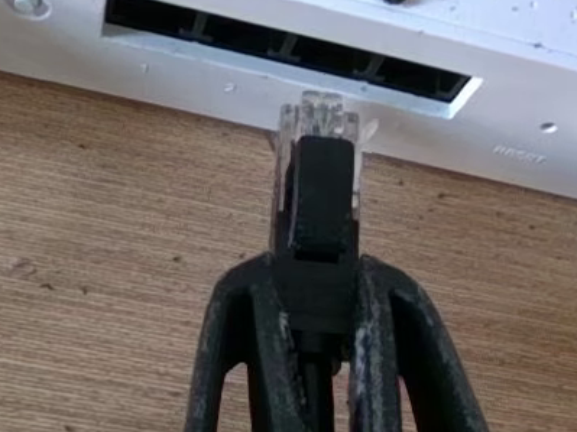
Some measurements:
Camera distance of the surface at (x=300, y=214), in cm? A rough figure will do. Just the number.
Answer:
12
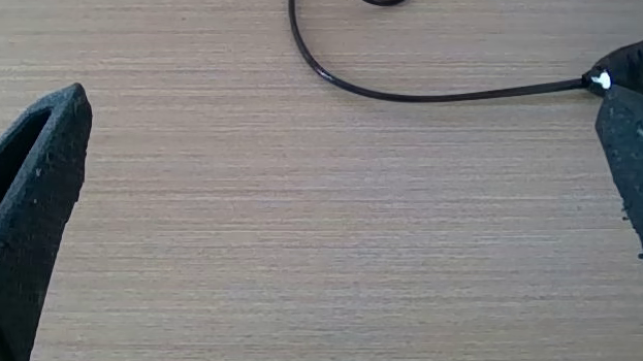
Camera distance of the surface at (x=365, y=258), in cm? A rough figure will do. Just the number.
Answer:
30
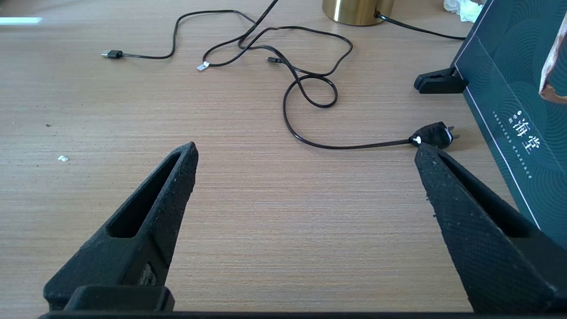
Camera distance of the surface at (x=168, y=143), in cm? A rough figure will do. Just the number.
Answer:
35
